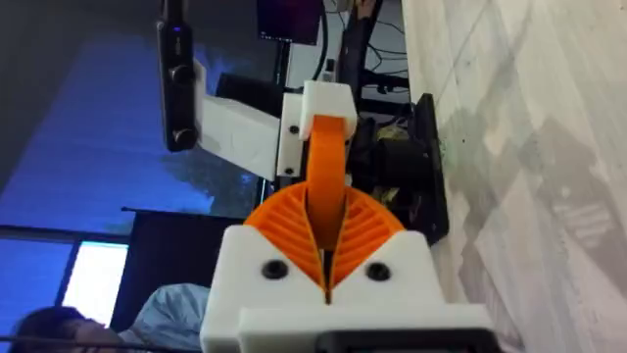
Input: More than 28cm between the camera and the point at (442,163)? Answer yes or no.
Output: yes
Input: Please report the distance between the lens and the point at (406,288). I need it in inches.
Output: 4.8in
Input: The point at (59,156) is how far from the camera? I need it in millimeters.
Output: 2192mm
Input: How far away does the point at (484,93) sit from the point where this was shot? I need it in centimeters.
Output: 36.1cm
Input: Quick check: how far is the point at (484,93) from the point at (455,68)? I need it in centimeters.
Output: 8.4cm
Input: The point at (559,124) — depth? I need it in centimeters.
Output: 25.6cm
